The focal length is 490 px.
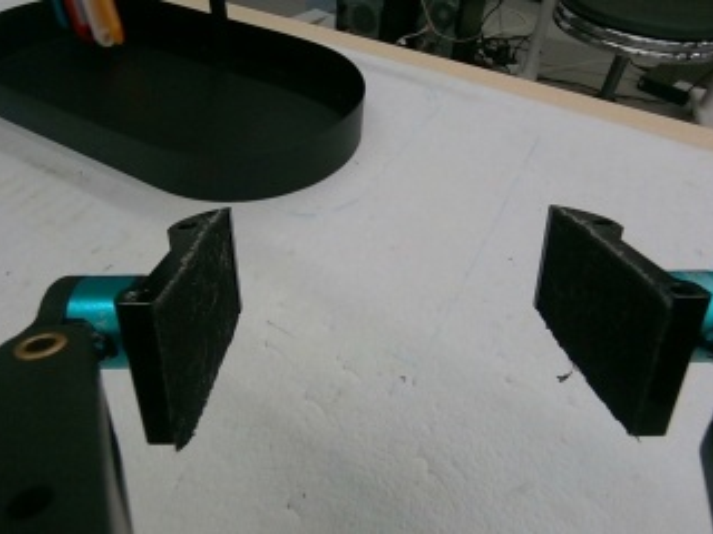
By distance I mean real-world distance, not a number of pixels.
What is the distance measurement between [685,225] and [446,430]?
0.189m

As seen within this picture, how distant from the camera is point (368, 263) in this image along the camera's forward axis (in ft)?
0.767

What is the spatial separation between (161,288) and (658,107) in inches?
80.91

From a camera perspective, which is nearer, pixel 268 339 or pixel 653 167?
pixel 268 339

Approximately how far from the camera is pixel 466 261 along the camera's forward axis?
0.238 metres

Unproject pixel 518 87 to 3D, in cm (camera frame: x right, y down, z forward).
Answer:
(13.2, -14.7, 39.7)

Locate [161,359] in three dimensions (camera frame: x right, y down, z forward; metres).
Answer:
(-0.030, 0.014, 0.074)

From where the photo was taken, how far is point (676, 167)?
304 millimetres

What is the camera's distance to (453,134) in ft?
1.045

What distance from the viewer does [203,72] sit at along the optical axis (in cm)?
36.3

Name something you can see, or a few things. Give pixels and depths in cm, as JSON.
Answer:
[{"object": "tray", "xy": [246, 156], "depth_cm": 24.2}]

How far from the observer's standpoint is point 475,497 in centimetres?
16.1

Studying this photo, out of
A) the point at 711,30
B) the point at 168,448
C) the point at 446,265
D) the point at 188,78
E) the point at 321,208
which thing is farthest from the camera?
the point at 711,30

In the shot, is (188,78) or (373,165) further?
(188,78)

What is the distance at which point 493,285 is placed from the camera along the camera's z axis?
228 millimetres

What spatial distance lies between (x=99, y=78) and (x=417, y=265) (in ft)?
0.928

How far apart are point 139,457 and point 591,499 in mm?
154

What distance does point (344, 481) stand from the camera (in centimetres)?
16.3
